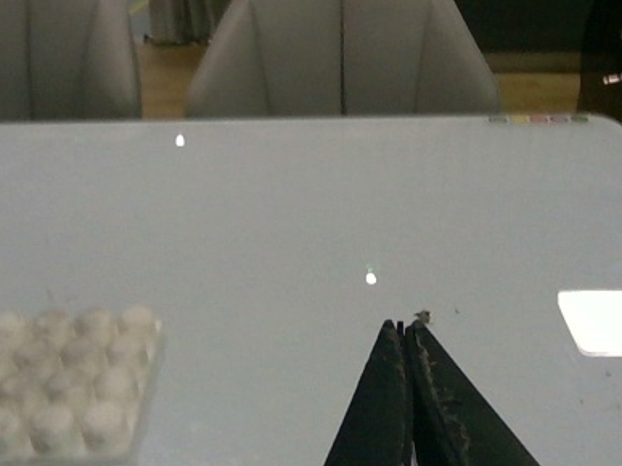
[request] depth of the point at [98, 291]
(A) 12 inches
(B) 22 inches
[reply] (B) 22 inches
[request] How far does the point at [450, 98] sit from the point at [274, 346]?
(A) 44 inches
(B) 12 inches
(C) 86 inches
(D) 23 inches
[reply] (D) 23 inches
[request] How far does the camera sit from the point at [437, 77]?
(A) 38 inches
(B) 79 inches
[reply] (A) 38 inches
[request] Which of these is closer to the viewer: the point at [44, 330] or the point at [450, 98]?
(A) the point at [450, 98]
(B) the point at [44, 330]
[reply] (B) the point at [44, 330]
[request] How far would I have to move to get from the point at [375, 76] to the point at [437, 77] in a straight line?
(A) 4 inches
(B) 7 inches
[reply] (A) 4 inches
[request] Could you estimate how far the point at [375, 76] is from the camera?
(A) 39 inches
(B) 26 inches
[reply] (A) 39 inches
[request] Length of the straight line joining the point at [98, 291] and the point at [214, 227]?
(A) 5 inches
(B) 8 inches
[reply] (A) 5 inches
